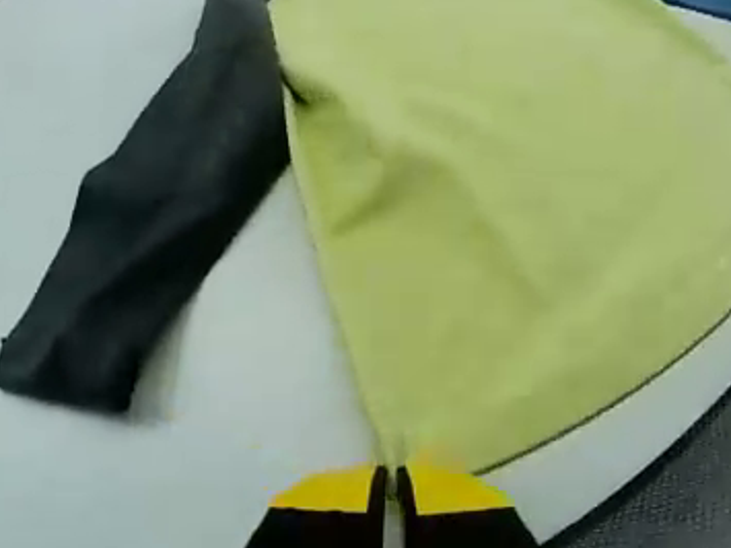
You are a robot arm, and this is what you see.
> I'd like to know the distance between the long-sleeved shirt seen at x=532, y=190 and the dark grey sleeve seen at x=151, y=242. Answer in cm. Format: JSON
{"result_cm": 16.0}
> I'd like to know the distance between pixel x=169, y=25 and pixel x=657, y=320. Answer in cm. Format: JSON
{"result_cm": 38.2}
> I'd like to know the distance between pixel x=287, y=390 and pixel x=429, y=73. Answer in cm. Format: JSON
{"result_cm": 16.7}
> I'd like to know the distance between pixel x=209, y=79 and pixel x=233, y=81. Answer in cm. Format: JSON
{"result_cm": 2.0}
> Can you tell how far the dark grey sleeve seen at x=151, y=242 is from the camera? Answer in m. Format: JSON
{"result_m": 0.169}
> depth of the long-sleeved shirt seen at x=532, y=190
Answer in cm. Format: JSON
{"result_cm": 16.7}
